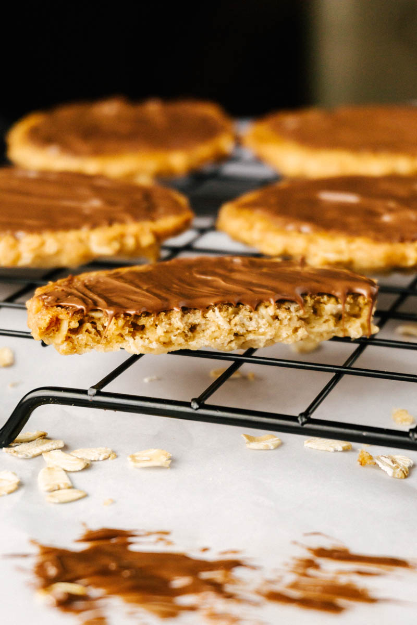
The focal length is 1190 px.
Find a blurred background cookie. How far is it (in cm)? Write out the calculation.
Position in the image: (123, 138)
Endpoints: (7, 140), (232, 133)
Size in the image = √((232 - 7)² + (140 - 133)²) = 225 px
Real size ≈ 7.2 cm
Depth = focal length × real size / size in the image = 1190 × 7.2 / 225 = 38.1 cm
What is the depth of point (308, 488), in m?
0.207
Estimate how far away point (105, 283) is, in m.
0.233
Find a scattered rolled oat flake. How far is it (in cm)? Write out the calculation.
Position in the image: (34, 447)
Endpoints: (5, 452), (63, 442)
Size in the image = √((63 - 5)² + (452 - 442)²) = 59 px
Real size ≈ 1.1 cm
Depth = focal length × real size / size in the image = 1190 × 1.1 / 59 = 22.2 cm
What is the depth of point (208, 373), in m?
0.249
